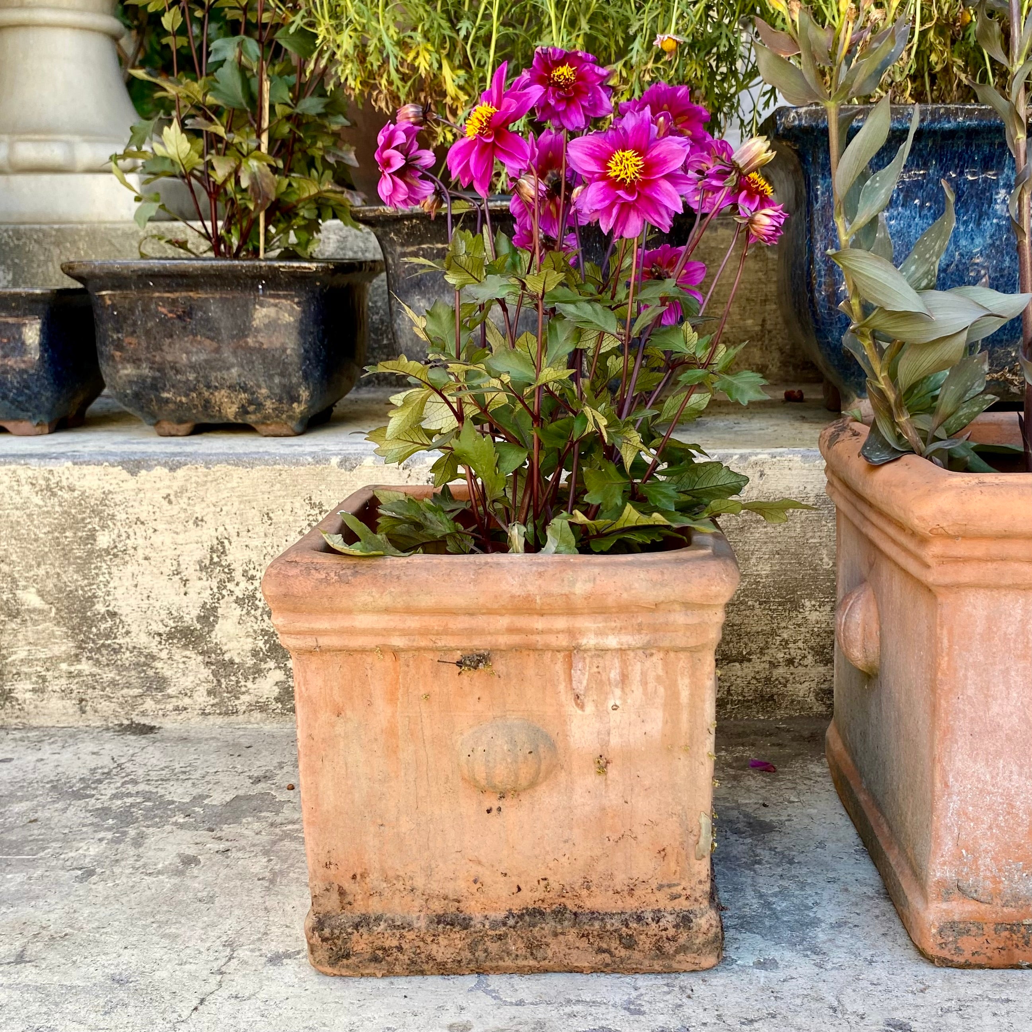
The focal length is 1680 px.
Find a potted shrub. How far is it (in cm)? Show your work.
Position in the image: (536, 578)
Edge pixels: (468, 968), (622, 113)
Size in pixels = √((622 - 468)² + (968 - 113)²) = 869 px
Actual size ≈ 68.1 cm
Depth = focal length × actual size / size in pixels = 1680 × 68.1 / 869 = 131.7 cm
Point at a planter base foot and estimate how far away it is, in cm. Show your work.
Position in the image: (518, 941)
Edge pixels: (311, 944), (723, 938)
Size in pixels = √((723 - 311)² + (944 - 938)²) = 412 px
Actual size ≈ 32.5 cm
Depth = focal length × actual size / size in pixels = 1680 × 32.5 / 412 = 132.5 cm
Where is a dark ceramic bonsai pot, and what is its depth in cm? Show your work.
Position in the image: (228, 339)
Edge pixels: (98, 335), (364, 341)
Size in pixels = √((364 - 98)² + (341 - 335)²) = 266 px
Actual size ≈ 30.1 cm
Depth = focal length × actual size / size in pixels = 1680 × 30.1 / 266 = 190.1 cm
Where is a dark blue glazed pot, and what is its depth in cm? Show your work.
Position in the image: (906, 216)
Edge pixels: (780, 261), (1011, 187)
Size in pixels = √((1011 - 780)² + (261 - 187)²) = 243 px
Actual size ≈ 24.9 cm
Depth = focal length × actual size / size in pixels = 1680 × 24.9 / 243 = 172.1 cm
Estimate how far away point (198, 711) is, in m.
1.85
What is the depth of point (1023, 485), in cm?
124.3
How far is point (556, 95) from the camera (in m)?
1.29
